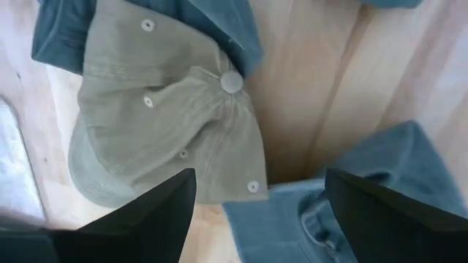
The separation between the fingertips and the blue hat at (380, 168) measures 9.6 centimetres.
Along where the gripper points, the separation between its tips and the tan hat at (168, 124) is 8.4 centimetres.
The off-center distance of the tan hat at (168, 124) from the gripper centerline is 6.4 centimetres to the left.
